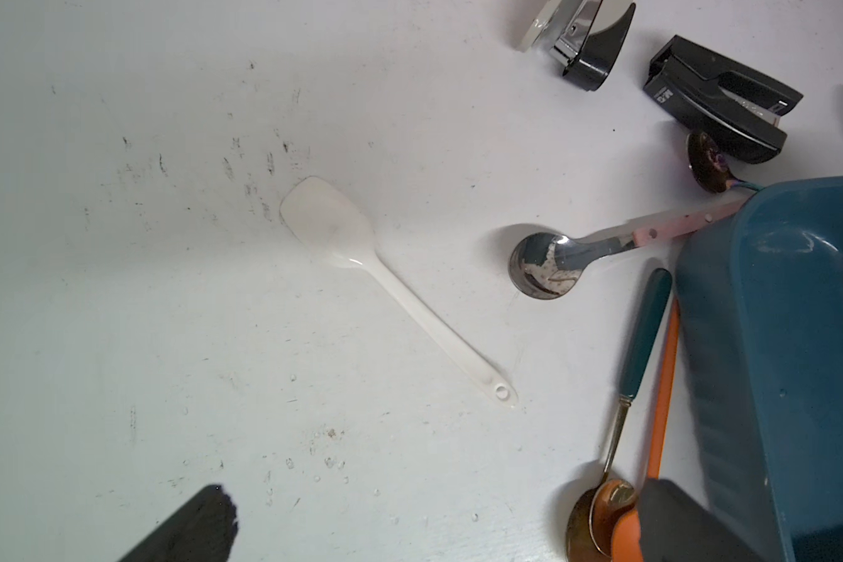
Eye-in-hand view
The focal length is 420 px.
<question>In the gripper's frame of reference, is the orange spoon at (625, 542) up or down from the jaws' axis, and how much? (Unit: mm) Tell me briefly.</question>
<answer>Go 163 mm down.</answer>
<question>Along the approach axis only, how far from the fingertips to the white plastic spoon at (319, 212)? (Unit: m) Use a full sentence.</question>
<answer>The fingertips would draw level with the white plastic spoon at (319, 212) after a forward move of 0.188 m.</answer>
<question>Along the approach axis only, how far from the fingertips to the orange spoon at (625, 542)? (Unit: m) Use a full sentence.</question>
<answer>The fingertips would draw level with the orange spoon at (625, 542) after a forward move of 0.091 m.</answer>
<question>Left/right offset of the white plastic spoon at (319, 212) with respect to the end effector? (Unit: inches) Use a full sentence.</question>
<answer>I need to move sideways to line up with the white plastic spoon at (319, 212), and the move is 3.0 in to the left.</answer>
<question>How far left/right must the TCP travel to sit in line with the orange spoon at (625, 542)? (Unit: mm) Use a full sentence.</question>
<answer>The side offset from the fingertips to the orange spoon at (625, 542) works out to 109 mm to the right.</answer>
